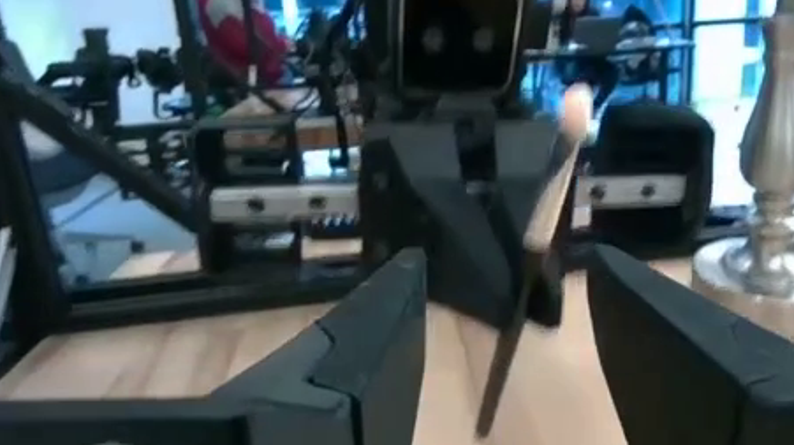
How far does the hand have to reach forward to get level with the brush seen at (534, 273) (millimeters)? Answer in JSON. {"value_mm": 16}
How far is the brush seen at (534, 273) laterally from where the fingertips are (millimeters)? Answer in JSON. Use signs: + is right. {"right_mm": 5}
